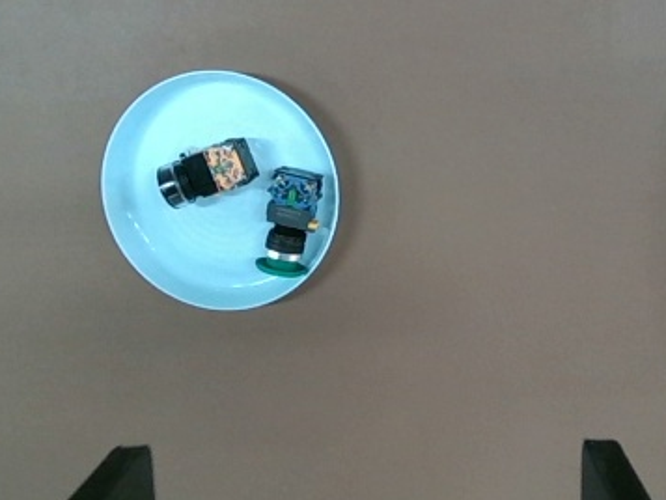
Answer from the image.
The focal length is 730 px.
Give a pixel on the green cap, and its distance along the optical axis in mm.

<293, 217>, 540 millimetres

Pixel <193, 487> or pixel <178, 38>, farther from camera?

Pixel <193, 487>

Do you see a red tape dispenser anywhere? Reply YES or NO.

NO

